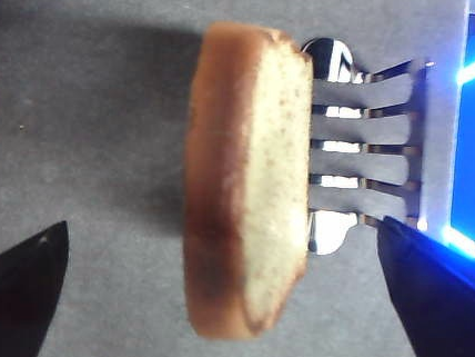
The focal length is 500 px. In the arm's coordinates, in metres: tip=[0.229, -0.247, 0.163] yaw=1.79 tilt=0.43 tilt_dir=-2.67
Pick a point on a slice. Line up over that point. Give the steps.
Slice: at (243, 184)
Going straight down, the gripper lands at: (257, 203)
Offset right in the image: about 0.003 m
Offset up in the image: about 0.016 m
Image right, in the arm's axes = (cos(yaw), sin(yaw)) = (cos(1.79), sin(1.79)) = (-0.217, 0.976)
Image up, in the arm's axes = (-sin(yaw), cos(yaw)) = (-0.976, -0.217)
Move = offset right * image right + offset up * image up = 0.003 * (-0.217, 0.976) + 0.016 * (-0.976, -0.217) = (-0.016, -0.001) m
New position = tip + move = (0.229, -0.247) + (-0.016, -0.001) = (0.213, -0.248) m
Distance to move = sqrt((-0.016)^2 + (-0.001)^2) = 0.016 m
Lined up already (within 0.02 m)? 0.016 < 0.02, so yes
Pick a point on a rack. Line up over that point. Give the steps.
Rack: at (371, 146)
Going straight down, the gripper lands at: (257, 203)
Offset right in the image: about 0.062 m
Offset up in the image: about 0.031 m
Image right, in the arm's axes = (cos(yaw), sin(yaw)) = (cos(1.79), sin(1.79)) = (-0.217, 0.976)
Image up, in the arm's axes = (-sin(yaw), cos(yaw)) = (-0.976, -0.217)
Move = offset right * image right + offset up * image up = 0.062 * (-0.217, 0.976) + 0.031 * (-0.976, -0.217) = (-0.044, 0.054) m
New position = tip + move = (0.229, -0.247) + (-0.044, 0.054) = (0.185, -0.193) m
Distance to move = sqrt((-0.044)^2 + 0.054^2) = 0.070 m
Lined up already (within 0.02 m)? 0.070 >= 0.02, so no
